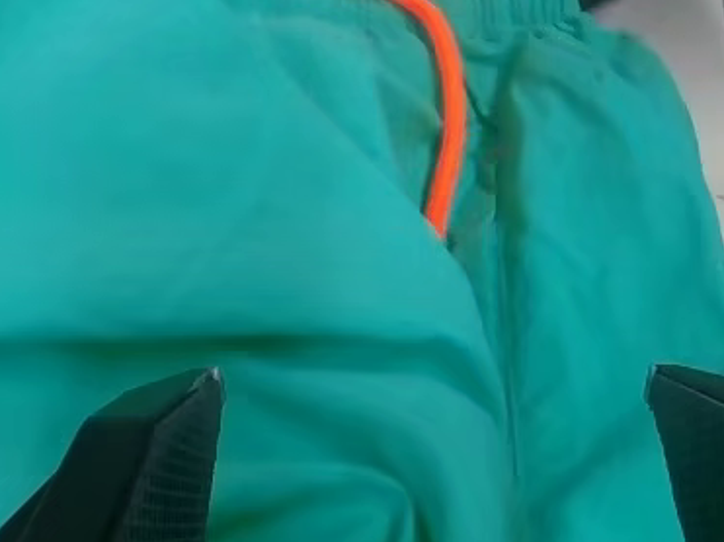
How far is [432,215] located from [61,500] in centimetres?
12.7

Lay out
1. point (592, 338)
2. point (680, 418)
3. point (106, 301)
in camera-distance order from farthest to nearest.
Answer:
point (592, 338) > point (106, 301) > point (680, 418)

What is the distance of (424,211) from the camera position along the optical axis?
0.187 metres

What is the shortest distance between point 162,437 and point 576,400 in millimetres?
108

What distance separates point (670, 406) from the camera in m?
0.097

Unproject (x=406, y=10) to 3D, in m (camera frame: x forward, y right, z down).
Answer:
(0.222, 0.013, -0.074)

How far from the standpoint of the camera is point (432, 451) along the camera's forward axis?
0.131m

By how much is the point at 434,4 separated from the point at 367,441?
14.1 cm

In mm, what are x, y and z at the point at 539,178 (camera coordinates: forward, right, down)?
(190, 44, -23)

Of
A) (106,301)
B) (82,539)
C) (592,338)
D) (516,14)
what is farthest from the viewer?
(516,14)

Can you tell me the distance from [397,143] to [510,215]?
1.36 inches

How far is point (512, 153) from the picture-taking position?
196 mm

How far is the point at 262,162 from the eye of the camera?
0.151m

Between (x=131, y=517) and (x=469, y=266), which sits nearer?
(x=131, y=517)

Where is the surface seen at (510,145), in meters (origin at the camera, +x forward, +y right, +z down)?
(0.197, 0.038, -0.032)

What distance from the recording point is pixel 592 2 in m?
0.233

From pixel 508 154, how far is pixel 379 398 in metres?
0.088

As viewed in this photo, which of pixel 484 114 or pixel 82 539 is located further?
pixel 484 114

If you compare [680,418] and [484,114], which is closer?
[680,418]

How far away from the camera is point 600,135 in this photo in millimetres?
198

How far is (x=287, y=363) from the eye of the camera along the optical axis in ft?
0.439

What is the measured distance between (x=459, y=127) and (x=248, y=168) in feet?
0.227

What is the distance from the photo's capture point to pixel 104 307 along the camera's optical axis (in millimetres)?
132
